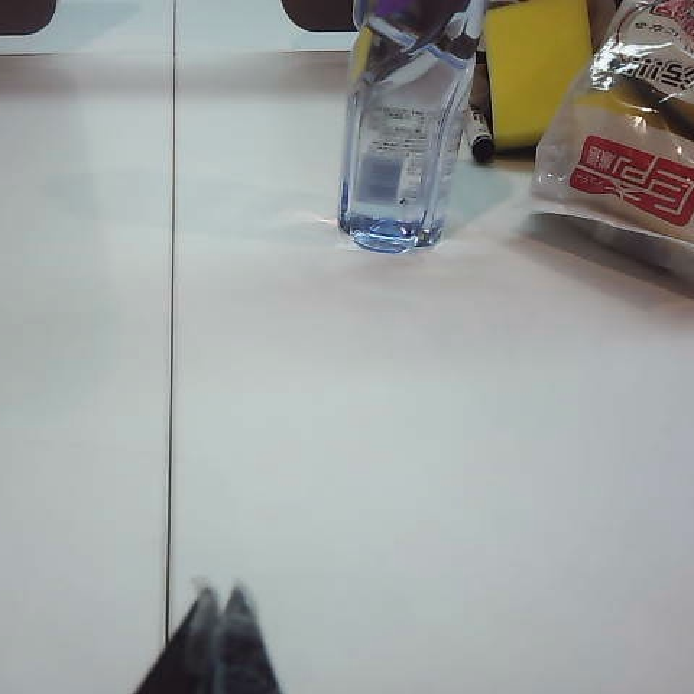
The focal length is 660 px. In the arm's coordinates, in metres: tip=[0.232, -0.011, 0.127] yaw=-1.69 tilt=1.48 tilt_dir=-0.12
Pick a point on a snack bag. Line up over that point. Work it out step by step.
Snack bag: at (639, 151)
Where the gripper would land: below the picture
Gap right in the picture: about 0.175 m
Gap up in the picture: about 0.263 m
Picture right, in the arm's axes = (cos(yaw), sin(yaw)) = (cos(-1.69), sin(-1.69)) = (-0.119, -0.993)
Picture up, in the arm's axes = (-sin(yaw), cos(yaw)) = (0.993, -0.119)
Move = gap right * picture right + gap up * picture up = 0.175 * (-0.119, -0.993) + 0.263 * (0.993, -0.119) = (0.240, -0.205) m
Target = tip + move = (0.232, -0.011) + (0.240, -0.205) = (0.472, -0.216) m
Length of the move = sqrt(0.240^2 + (-0.205)^2) = 0.316 m
Lined up before moving (within 0.02 m)? 0.316 >= 0.02, so no
